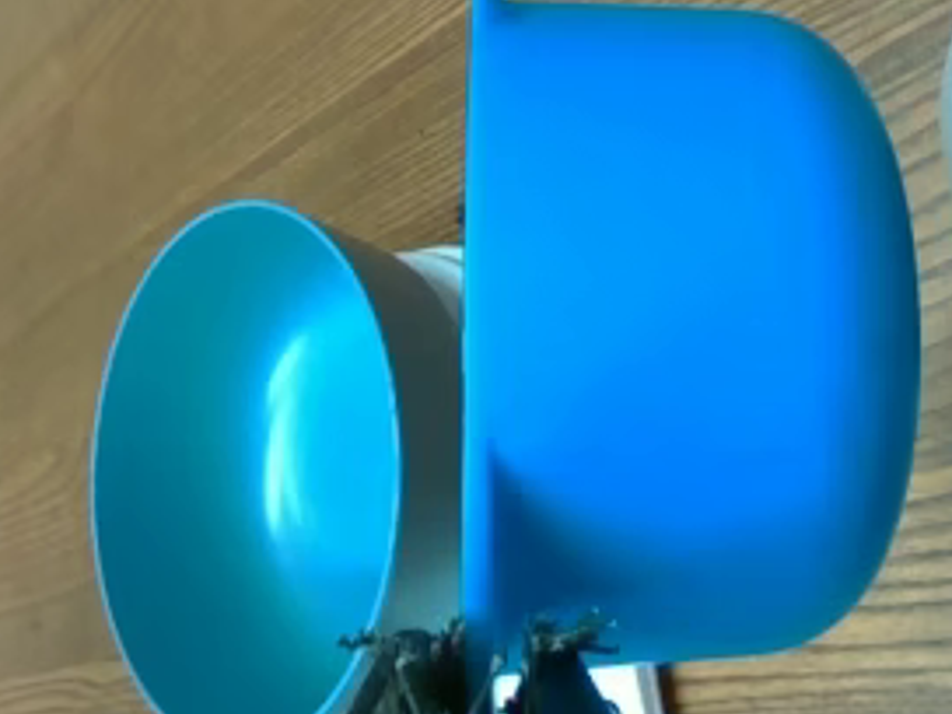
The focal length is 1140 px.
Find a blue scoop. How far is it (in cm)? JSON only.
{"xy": [687, 215], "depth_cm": 10.0}
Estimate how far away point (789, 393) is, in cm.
9.8
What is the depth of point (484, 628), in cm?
8.9
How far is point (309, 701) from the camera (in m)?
0.357
